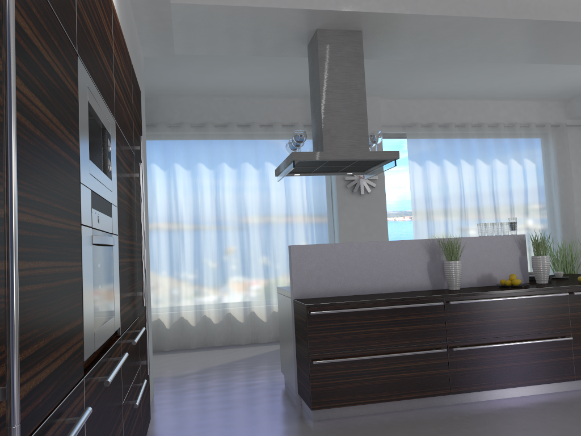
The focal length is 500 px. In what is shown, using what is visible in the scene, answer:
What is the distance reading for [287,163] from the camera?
4.52 meters

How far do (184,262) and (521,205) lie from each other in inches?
207

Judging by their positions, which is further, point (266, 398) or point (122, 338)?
point (266, 398)

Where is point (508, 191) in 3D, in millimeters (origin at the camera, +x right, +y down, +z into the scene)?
(3421, -414, 7889)

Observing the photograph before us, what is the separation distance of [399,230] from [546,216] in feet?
8.07

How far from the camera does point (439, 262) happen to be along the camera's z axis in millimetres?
4434

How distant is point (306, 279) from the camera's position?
13.8ft

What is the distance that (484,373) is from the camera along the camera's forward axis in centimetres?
393

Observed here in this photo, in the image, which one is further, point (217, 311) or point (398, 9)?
point (217, 311)

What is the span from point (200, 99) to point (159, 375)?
3828 mm

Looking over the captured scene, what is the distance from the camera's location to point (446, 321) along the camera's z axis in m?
3.90

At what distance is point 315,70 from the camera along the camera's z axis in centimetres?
456

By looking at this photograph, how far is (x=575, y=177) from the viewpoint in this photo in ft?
27.1

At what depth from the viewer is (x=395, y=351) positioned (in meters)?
3.80

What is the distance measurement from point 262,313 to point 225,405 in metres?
2.81

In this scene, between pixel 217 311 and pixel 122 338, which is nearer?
pixel 122 338

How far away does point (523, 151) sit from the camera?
8.06 metres

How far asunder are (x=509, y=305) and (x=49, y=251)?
12.2 feet

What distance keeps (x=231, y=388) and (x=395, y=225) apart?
13.1 ft

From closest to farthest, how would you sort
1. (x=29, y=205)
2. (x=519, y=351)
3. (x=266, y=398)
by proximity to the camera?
1. (x=29, y=205)
2. (x=519, y=351)
3. (x=266, y=398)

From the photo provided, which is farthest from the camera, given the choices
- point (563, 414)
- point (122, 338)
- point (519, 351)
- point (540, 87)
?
point (540, 87)

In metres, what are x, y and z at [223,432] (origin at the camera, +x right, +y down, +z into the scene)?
(-0.48, 1.51, 3.56)

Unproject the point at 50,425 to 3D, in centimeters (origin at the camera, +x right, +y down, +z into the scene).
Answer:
(-55, 47, 115)
